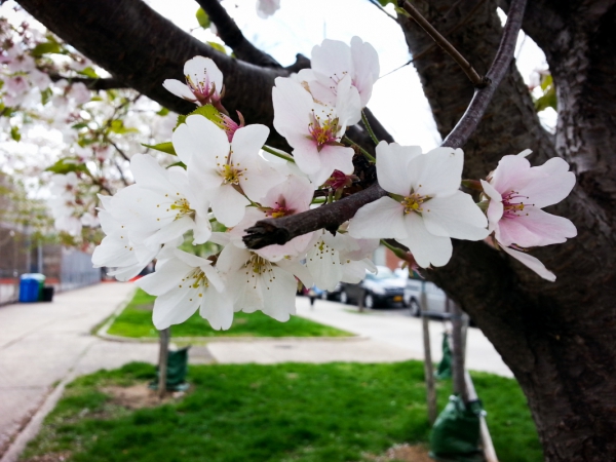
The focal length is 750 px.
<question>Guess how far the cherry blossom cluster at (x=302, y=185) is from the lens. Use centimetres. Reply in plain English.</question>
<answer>By my estimate, the cherry blossom cluster at (x=302, y=185) is 25.0 cm from the camera.</answer>
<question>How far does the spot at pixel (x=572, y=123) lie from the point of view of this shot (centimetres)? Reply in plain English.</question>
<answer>The distance between the lens and the spot at pixel (x=572, y=123) is 33.6 cm.</answer>
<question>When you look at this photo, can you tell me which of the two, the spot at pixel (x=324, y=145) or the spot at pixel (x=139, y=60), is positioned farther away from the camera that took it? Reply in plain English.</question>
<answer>Comparing how far the spot at pixel (x=324, y=145) and the spot at pixel (x=139, y=60) are from the camera, the farther is the spot at pixel (x=139, y=60).</answer>
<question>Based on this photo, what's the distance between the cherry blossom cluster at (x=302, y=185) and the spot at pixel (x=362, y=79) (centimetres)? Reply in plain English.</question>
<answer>The cherry blossom cluster at (x=302, y=185) and the spot at pixel (x=362, y=79) sit about 4.4 cm from each other.</answer>
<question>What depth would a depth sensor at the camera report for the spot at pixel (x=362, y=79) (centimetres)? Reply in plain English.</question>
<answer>The spot at pixel (x=362, y=79) appears at a camera distance of 26.0 cm.</answer>
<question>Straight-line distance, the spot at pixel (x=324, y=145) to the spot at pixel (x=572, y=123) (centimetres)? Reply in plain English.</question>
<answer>The straight-line distance between the spot at pixel (x=324, y=145) and the spot at pixel (x=572, y=123) is 14.2 cm.</answer>
